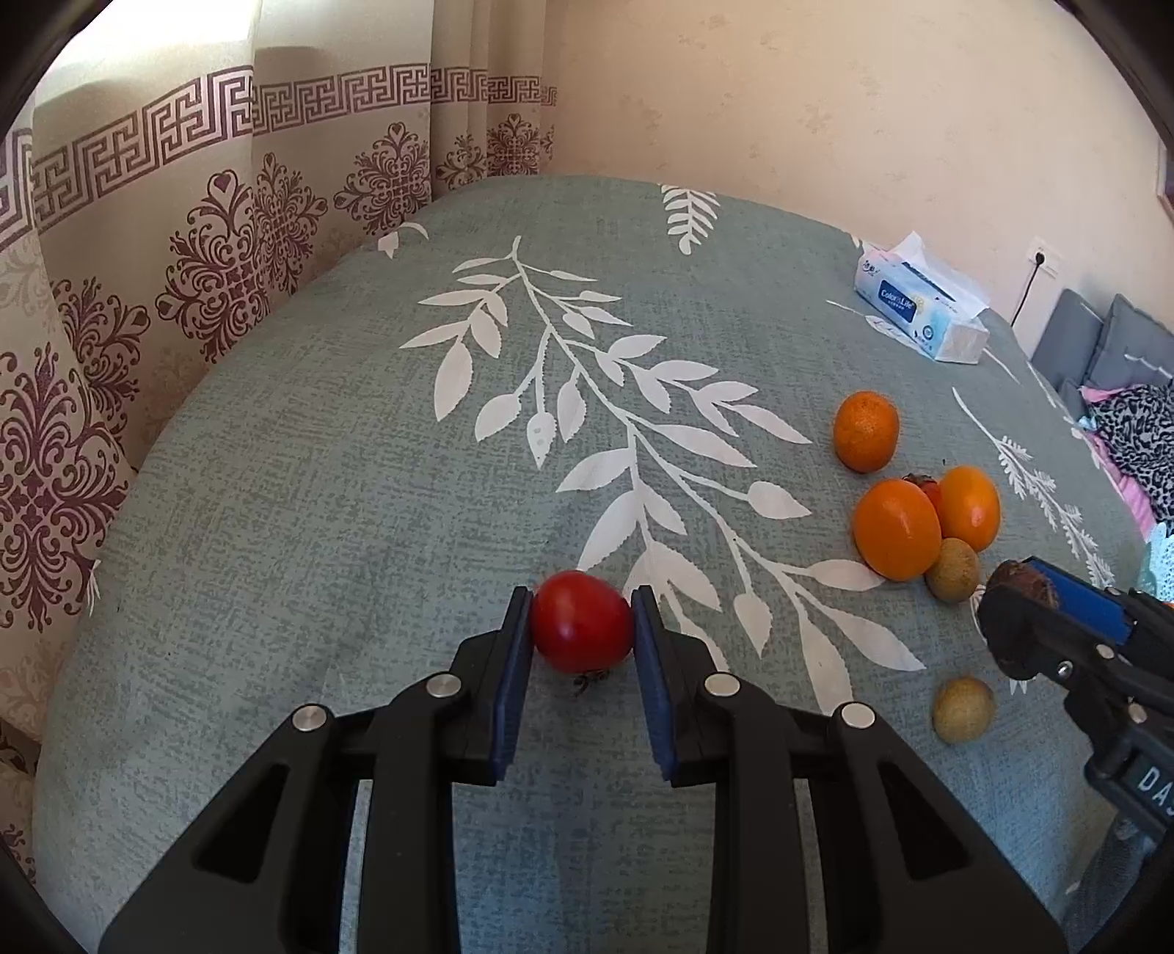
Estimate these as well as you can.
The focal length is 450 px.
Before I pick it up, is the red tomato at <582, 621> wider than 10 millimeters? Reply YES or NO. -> YES
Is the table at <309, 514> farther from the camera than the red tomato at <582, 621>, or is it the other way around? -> the table
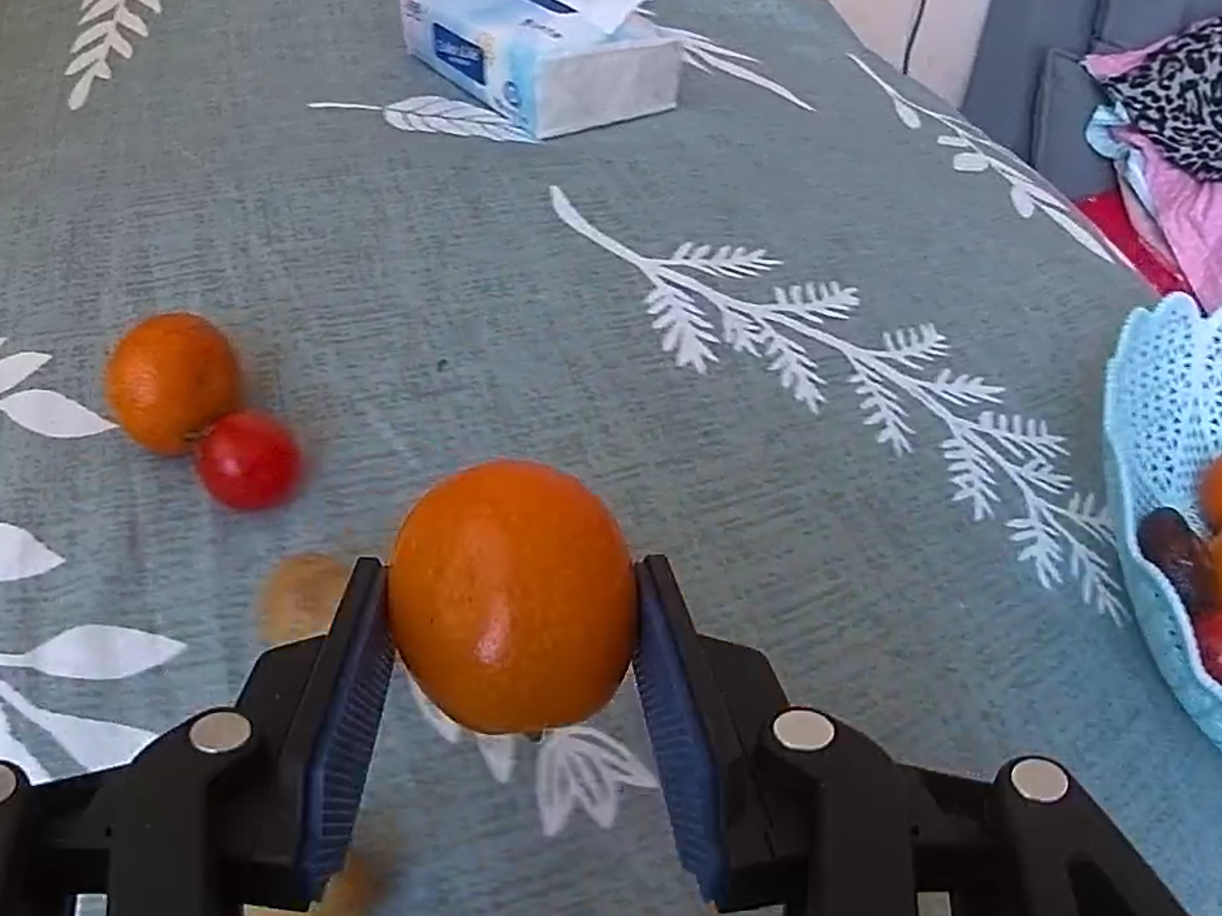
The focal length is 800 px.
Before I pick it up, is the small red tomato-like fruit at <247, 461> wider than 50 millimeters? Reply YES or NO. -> NO
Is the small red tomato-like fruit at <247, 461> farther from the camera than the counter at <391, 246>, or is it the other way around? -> the counter
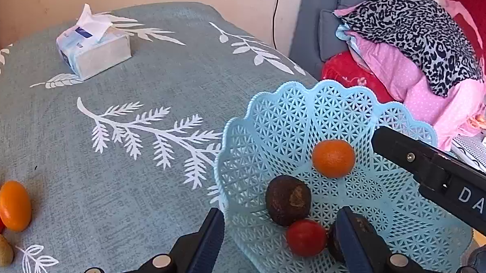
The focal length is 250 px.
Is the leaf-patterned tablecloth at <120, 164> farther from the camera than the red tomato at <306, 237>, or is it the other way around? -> the leaf-patterned tablecloth
